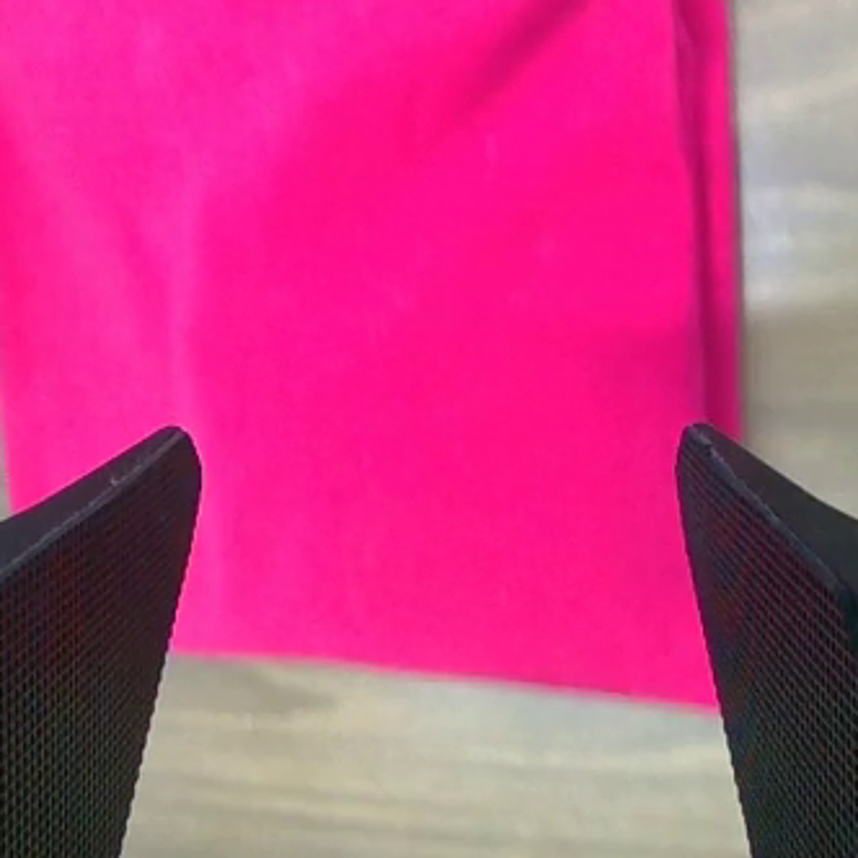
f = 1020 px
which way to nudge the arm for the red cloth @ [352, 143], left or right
left
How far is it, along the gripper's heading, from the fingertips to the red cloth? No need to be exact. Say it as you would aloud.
thirteen centimetres
